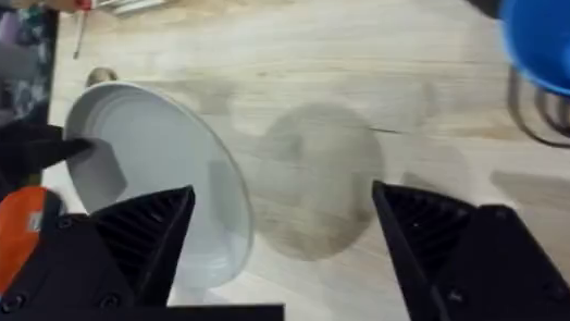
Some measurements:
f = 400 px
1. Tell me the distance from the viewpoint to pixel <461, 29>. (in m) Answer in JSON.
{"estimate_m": 0.341}
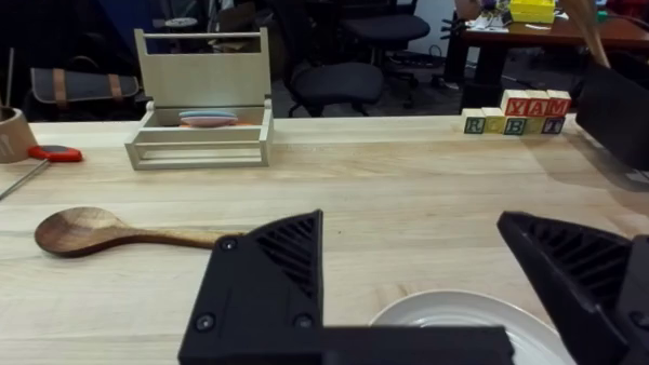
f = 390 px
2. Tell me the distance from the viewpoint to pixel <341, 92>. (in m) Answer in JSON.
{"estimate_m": 2.099}
